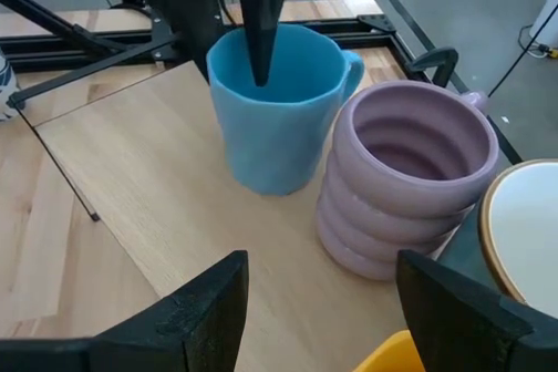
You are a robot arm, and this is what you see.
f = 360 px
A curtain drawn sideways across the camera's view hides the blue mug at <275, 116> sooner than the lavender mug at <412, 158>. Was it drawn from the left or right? left
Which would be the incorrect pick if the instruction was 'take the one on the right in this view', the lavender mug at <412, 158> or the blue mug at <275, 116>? the blue mug
